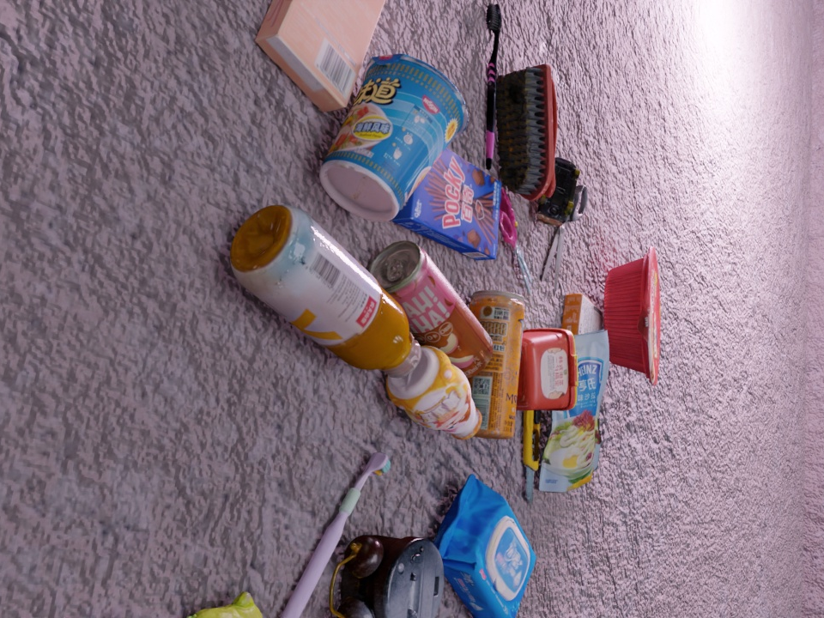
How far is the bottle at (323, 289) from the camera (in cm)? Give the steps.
Edges: (248, 217), (415, 366)
Physical size ≈ 17.1 cm
Size in the image = √((415 - 248)² + (366 - 217)²) = 224 px
Focal length ≈ 790 px
Depth = focal length · physical size / size in the image = 790 · 17.1 / 224 = 60.3 cm
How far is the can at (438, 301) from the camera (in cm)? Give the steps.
Edges: (385, 247), (479, 370)
Physical size ≈ 14.1 cm
Size in the image = √((479 - 385)² + (370 - 247)²) = 155 px
Depth = focal length · physical size / size in the image = 790 · 14.1 / 155 = 71.9 cm
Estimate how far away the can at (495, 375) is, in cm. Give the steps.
Edges: (498, 290), (489, 438)
Physical size ≈ 15.0 cm
Size in the image = √((498 - 489)² + (438 - 290)²) = 148 px
Depth = focal length · physical size / size in the image = 790 · 15.0 / 148 = 80.1 cm
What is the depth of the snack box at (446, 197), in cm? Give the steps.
Edges: (401, 210), (496, 257)
Physical size ≈ 10.5 cm
Size in the image = √((496 - 401)² + (257 - 210)²) = 106 px
Depth = focal length · physical size / size in the image = 790 · 10.5 / 106 = 78.3 cm
